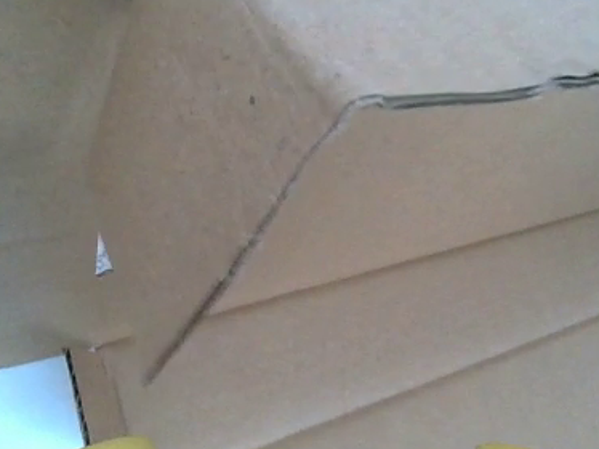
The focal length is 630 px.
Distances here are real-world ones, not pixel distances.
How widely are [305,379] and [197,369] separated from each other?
0.137 ft

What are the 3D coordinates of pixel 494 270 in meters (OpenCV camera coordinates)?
(0.090, 0.021, 0.288)

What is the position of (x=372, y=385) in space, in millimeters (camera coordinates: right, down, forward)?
(29, 64, 245)

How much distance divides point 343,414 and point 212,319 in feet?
0.205

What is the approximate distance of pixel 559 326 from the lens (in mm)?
293

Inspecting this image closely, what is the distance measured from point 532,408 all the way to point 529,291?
5.4 cm

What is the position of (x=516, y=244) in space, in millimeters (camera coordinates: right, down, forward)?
(104, 10, 297)

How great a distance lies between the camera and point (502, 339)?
0.911 ft

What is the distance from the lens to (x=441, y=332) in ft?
0.871

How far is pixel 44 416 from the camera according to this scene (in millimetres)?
196

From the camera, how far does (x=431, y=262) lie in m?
0.275

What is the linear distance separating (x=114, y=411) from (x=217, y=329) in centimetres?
4.5

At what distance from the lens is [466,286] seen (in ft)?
0.914

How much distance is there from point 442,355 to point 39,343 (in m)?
0.159

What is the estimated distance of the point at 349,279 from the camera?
255 millimetres

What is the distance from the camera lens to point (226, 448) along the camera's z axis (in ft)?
0.707

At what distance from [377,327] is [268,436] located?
0.064 meters

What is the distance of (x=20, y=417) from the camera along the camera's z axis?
0.635 feet
